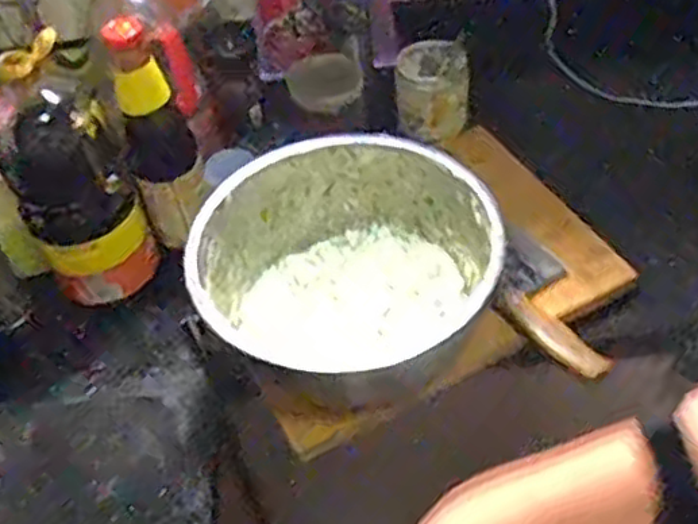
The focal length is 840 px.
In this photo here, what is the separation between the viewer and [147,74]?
776 mm

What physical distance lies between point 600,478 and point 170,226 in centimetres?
60.8

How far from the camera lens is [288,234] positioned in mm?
857

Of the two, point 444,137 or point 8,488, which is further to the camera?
point 444,137

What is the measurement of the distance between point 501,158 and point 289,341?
42.1 cm

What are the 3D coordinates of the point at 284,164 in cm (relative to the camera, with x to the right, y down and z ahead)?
(-6.4, -9.6, 82.8)

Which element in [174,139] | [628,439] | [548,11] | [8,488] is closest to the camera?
[628,439]

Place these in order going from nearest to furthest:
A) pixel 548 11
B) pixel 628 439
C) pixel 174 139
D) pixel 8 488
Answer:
pixel 628 439 → pixel 8 488 → pixel 174 139 → pixel 548 11

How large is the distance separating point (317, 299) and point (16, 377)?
1.023 ft

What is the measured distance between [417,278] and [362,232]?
0.08m

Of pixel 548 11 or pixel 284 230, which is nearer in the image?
pixel 284 230

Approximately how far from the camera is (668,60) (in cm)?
102.2

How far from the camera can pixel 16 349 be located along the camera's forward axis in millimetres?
847

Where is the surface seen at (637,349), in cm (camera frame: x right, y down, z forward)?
(26.7, 8.0, 77.3)

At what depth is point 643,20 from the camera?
3.394 ft

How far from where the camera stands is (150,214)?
0.87 meters

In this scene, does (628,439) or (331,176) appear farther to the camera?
(331,176)

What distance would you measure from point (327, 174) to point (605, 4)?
452mm

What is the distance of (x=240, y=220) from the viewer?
33.17 inches

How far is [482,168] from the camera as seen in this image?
41.04 inches

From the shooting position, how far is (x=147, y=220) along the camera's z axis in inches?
34.23

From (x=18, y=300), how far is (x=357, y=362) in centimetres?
36.3

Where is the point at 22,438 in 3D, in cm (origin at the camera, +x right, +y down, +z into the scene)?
(-31.2, 16.8, 80.9)
